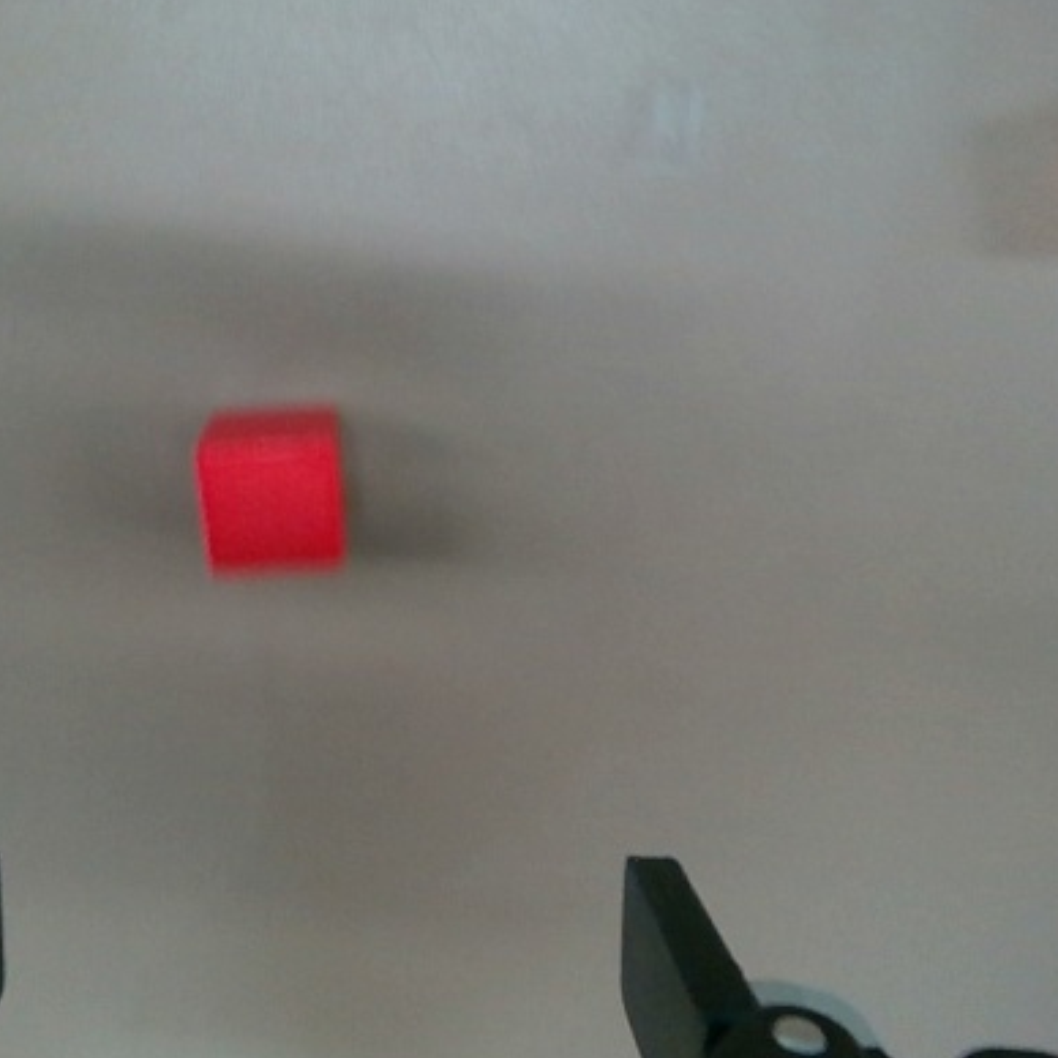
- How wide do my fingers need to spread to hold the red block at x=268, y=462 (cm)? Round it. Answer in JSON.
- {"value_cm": 5}
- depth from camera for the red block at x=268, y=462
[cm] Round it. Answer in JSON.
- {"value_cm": 37}
